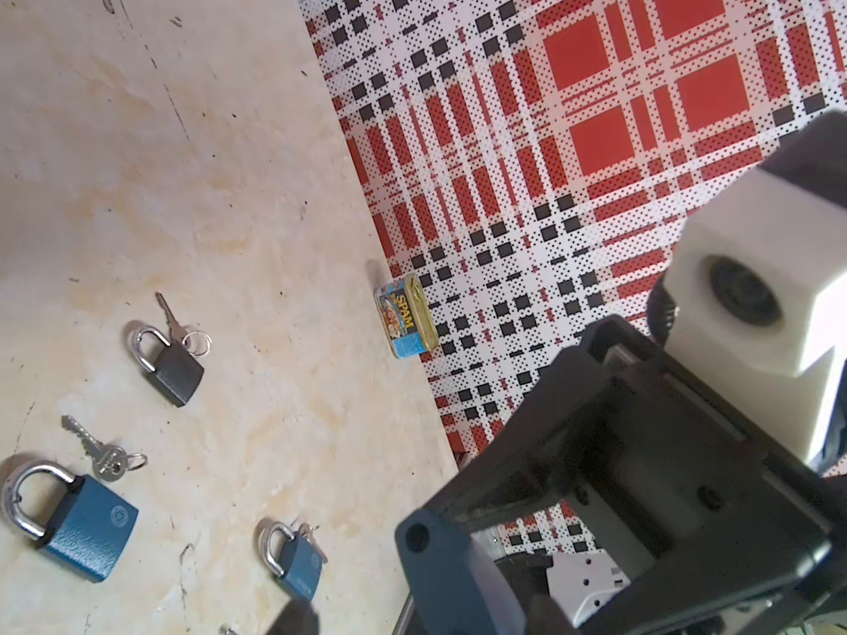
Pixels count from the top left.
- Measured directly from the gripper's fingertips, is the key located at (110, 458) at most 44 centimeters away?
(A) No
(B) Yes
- (B) Yes
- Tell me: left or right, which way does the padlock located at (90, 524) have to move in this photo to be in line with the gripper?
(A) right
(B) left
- (A) right
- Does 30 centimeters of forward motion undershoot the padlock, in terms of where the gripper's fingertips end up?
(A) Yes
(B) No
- (B) No
